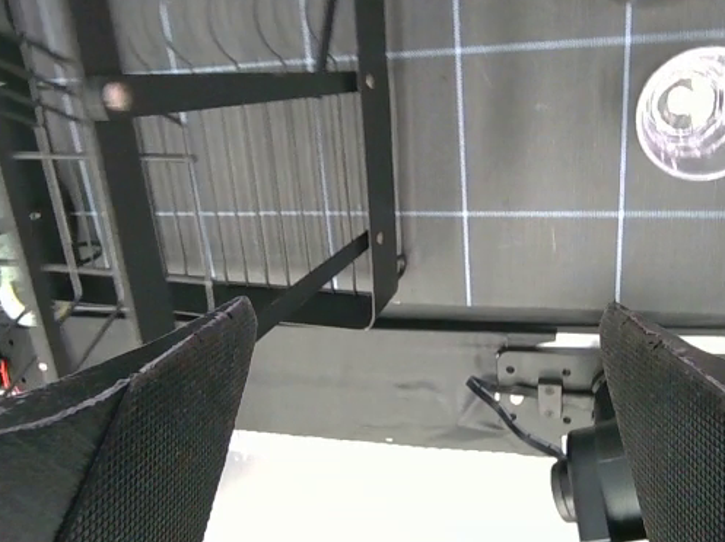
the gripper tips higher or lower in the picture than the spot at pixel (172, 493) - higher
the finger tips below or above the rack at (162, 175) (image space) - below
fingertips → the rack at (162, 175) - 37 cm
